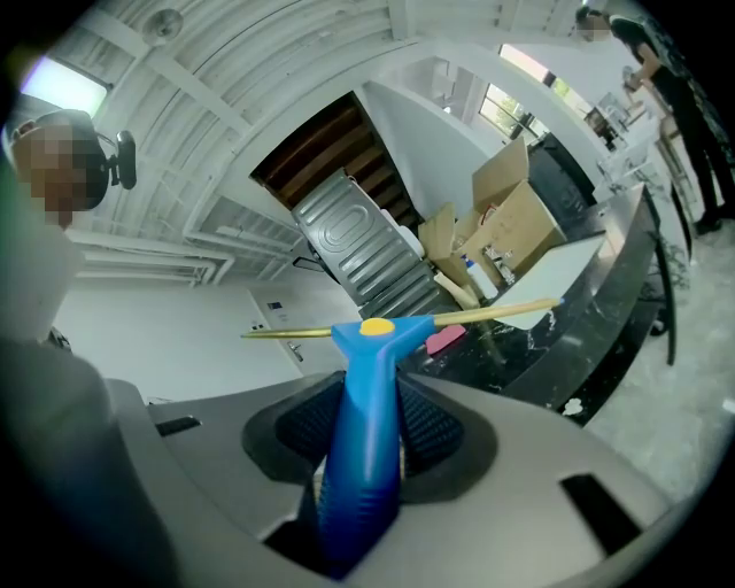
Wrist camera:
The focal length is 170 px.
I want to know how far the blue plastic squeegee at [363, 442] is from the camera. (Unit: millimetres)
76mm
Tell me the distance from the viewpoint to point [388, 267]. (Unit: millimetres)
981mm
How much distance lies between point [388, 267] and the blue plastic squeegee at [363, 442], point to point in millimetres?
940mm
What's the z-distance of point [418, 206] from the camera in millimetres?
2267mm
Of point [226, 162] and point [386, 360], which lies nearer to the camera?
Point [386, 360]
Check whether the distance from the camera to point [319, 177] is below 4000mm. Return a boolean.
True
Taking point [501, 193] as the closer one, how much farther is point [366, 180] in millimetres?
1086mm
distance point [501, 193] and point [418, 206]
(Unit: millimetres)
1655mm
